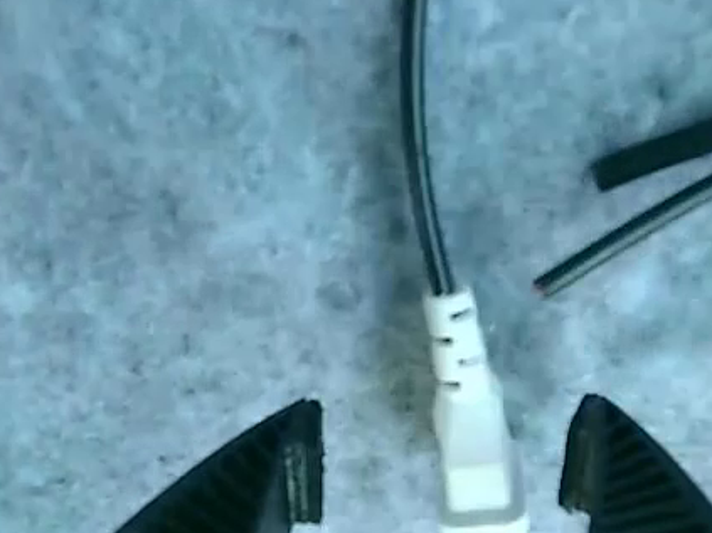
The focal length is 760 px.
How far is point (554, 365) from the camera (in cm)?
12.9
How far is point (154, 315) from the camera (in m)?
0.131
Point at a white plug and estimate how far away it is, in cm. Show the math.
Location: (482, 518)
Opposite edges: (440, 445), (510, 439)
Span in the image = sqrt((510 - 440)^2 + (445 - 439)^2) = 70 px
Physical span: about 1.2 cm
Depth = focal length * physical span / span in the image = 760 * 1.2 / 70 = 13.0 cm
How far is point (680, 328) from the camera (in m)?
0.123
